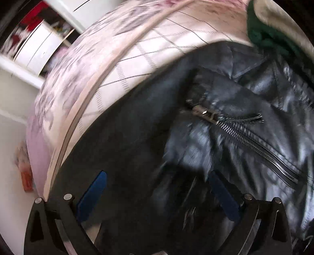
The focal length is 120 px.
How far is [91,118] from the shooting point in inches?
7.78

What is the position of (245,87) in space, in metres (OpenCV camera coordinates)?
(0.114, -0.053, 0.125)

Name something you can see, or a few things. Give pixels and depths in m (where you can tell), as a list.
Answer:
- metal zipper [247, 138]
- pink floral blanket [72, 82]: 0.280 m
- black leather jacket [247, 118]
- dotted diamond grid [153, 48]: 0.208 m

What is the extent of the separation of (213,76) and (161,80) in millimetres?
63

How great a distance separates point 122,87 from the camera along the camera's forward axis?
0.194 m

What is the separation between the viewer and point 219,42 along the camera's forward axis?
0.143m

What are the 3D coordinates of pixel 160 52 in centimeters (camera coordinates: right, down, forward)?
(0.6, -13.6, 19.6)

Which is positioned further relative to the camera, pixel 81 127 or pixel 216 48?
pixel 81 127

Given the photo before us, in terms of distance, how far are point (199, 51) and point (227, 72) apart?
0.048 meters

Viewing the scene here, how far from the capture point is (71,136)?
0.207 metres

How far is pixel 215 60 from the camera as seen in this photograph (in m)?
0.136

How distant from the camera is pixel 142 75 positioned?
0.621 feet

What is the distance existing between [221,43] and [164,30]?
0.149 meters

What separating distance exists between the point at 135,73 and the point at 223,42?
6.16 inches

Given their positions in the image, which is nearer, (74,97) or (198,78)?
(198,78)

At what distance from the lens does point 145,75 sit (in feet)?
0.616

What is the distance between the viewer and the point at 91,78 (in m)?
0.240
